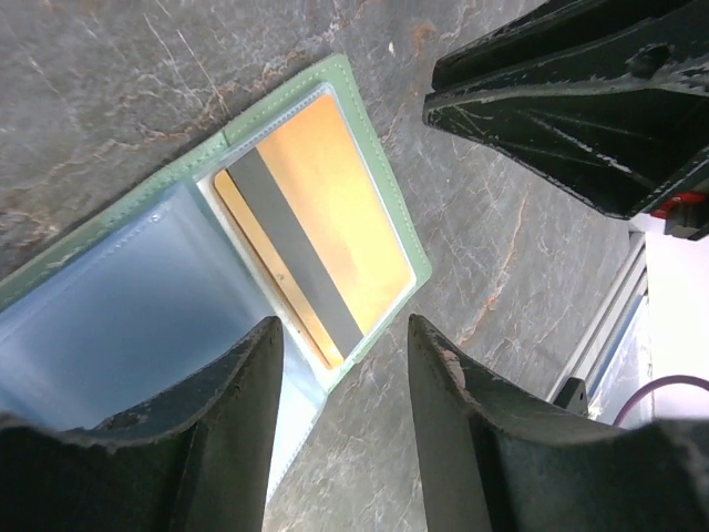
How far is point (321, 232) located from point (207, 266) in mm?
46

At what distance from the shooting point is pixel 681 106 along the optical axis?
131 mm

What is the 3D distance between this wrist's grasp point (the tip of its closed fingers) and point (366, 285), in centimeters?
4.4

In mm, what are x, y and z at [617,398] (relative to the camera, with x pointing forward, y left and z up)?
(479, -264, -133)

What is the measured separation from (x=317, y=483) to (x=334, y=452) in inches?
0.53

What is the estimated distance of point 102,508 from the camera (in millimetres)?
46

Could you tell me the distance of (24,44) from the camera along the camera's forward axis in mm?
109

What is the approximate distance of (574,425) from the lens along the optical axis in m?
0.067

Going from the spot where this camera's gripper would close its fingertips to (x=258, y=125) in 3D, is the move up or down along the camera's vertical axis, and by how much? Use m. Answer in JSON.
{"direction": "up", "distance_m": 0.065}

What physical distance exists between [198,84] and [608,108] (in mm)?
120

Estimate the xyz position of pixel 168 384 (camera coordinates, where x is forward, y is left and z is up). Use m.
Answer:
(0.134, 0.052, -0.033)

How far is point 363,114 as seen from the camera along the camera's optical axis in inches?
7.46

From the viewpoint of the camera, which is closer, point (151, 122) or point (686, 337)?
point (151, 122)

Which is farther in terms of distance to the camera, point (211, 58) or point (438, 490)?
point (211, 58)

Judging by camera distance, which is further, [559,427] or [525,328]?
[525,328]

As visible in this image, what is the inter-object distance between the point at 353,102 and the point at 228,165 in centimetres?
6.3

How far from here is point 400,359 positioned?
0.733ft

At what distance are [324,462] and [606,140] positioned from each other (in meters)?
0.156

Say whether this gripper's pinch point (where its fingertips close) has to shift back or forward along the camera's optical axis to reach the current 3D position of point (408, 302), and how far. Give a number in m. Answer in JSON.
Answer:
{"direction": "forward", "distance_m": 0.074}

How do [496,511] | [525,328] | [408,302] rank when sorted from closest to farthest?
[496,511] < [408,302] < [525,328]

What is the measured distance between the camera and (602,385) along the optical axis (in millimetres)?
438

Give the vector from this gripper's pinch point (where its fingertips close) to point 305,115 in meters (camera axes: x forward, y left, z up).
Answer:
(0.017, 0.014, 0.071)

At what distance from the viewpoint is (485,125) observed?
165 millimetres

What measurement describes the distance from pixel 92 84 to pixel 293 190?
6.6 cm

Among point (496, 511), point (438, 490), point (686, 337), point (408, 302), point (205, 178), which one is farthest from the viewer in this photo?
point (686, 337)

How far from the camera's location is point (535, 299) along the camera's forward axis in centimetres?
32.5

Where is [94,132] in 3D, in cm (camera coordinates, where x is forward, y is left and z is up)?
(12.1, 6.6, 3.4)
